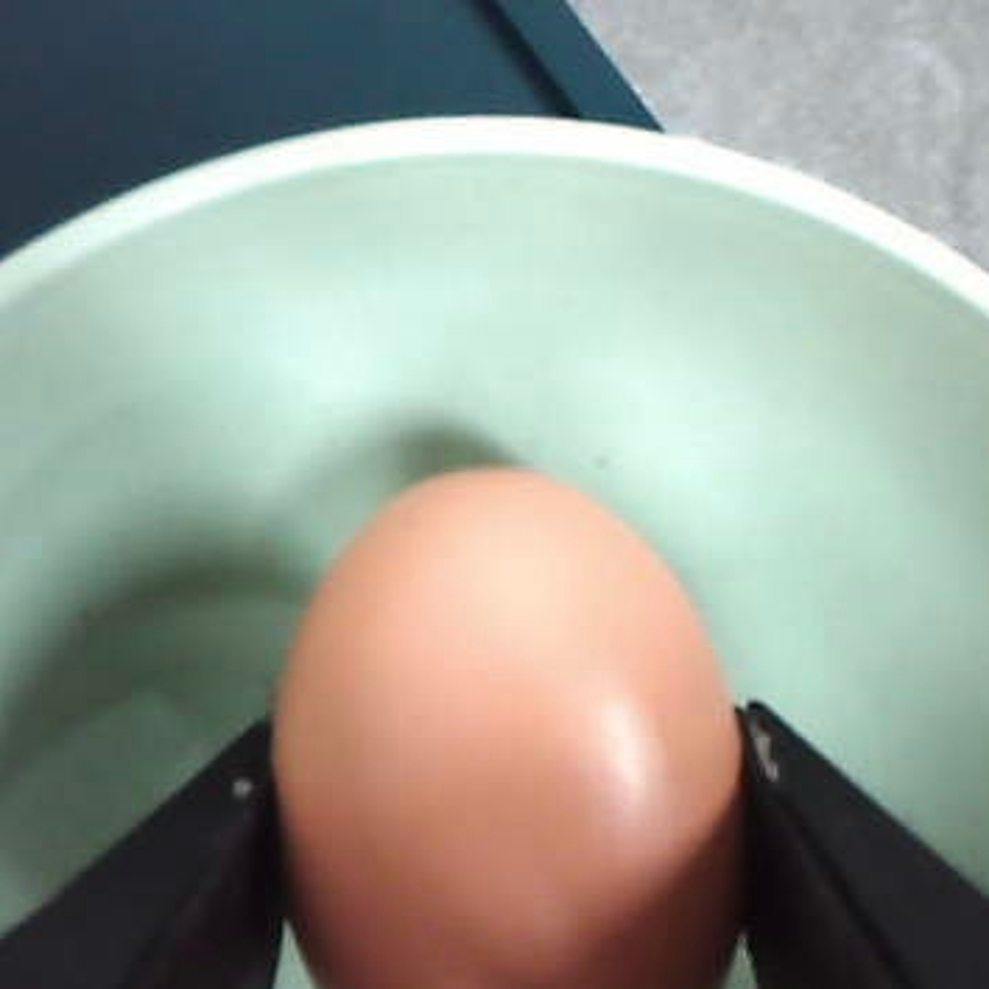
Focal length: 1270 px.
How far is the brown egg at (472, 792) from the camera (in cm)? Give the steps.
Physical span ≈ 3.8 cm
Opposite edges: (280, 792), (736, 792)
Span in the image = 736 - 280 = 456 px
Depth = focal length * physical span / span in the image = 1270 * 3.8 / 456 = 10.6 cm
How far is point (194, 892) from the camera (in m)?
0.091
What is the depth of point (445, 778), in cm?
9.8
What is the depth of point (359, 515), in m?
0.151
